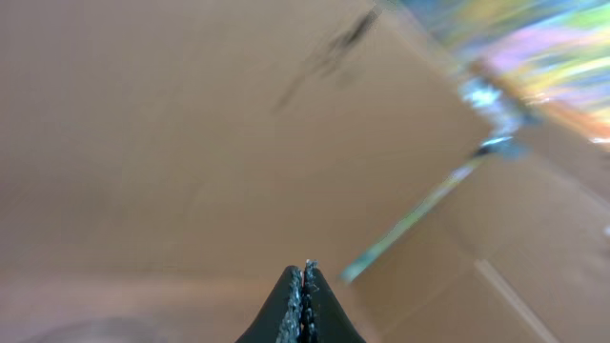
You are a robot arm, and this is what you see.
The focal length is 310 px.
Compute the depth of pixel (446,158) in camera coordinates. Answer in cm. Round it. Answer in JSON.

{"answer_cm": 91}

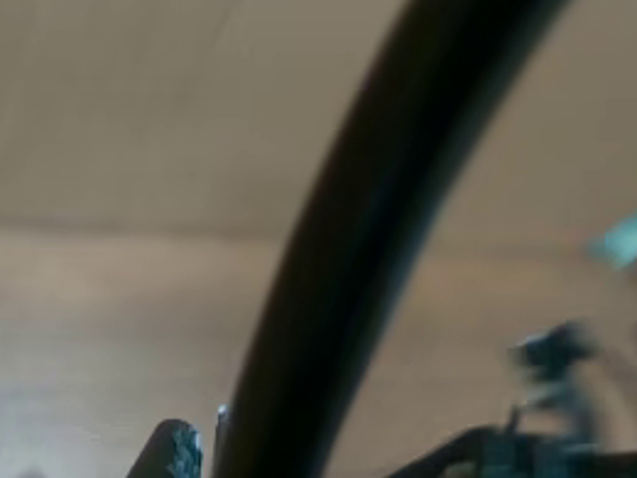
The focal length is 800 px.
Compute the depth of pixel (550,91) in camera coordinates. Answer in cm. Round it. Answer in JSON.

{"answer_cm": 79}

